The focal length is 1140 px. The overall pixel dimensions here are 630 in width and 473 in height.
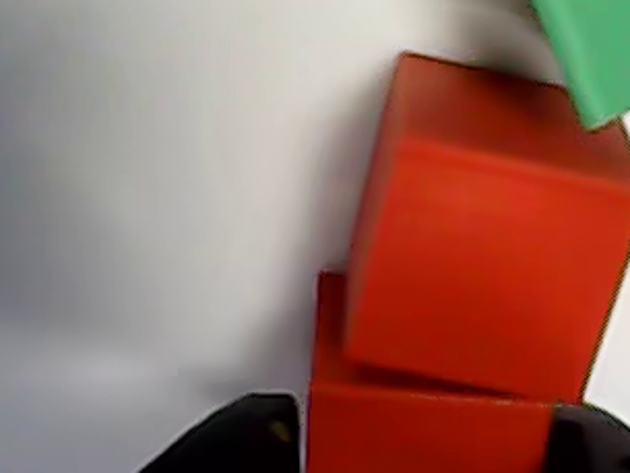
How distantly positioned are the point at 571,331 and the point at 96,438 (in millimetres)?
60

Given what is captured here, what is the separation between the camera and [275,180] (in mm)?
110

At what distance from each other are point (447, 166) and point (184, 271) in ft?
0.125

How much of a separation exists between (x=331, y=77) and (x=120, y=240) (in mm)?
28

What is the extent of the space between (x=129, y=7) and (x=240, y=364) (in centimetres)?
4.0

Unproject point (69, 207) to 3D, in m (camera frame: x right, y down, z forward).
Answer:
(-0.025, -0.003, 0.114)

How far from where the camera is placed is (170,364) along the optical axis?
4.77 inches

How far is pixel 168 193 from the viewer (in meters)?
0.112

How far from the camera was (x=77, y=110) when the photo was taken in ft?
0.356

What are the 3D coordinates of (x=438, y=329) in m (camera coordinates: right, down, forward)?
(0.010, 0.008, 0.094)

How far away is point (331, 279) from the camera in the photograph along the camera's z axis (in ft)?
0.368

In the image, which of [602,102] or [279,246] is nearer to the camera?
[602,102]

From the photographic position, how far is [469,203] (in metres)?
0.088

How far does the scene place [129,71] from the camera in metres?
0.106

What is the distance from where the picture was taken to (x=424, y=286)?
92 mm

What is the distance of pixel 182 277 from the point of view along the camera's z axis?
116 millimetres

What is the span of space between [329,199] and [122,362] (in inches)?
1.20

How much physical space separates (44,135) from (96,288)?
0.058ft

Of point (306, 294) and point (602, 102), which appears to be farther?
point (306, 294)

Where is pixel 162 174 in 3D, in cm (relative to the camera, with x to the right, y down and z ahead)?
(-1.5, -0.6, 11.1)
